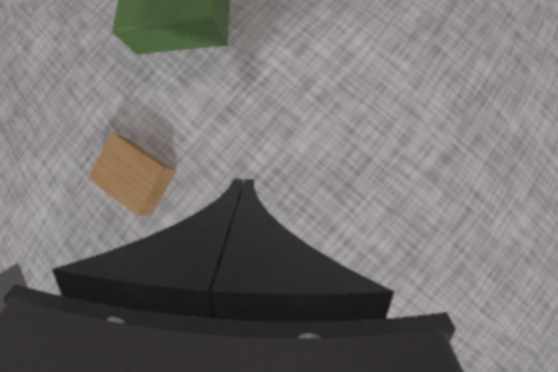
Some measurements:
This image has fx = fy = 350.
[request] left or right for the block at [131, 175]
[reply] left
[request] Would you say the block at [173, 11] is less than 180 mm from the gripper's fingertips? (Y/N)
[reply] Y
[request] Fingertips: closer than 140 mm to the surface at [134, 107]? (Y/N)
[reply] Y
[request] What's the forward offset of the block at [131, 175] from the fingertips along the tool axis?
[reply] 37 mm
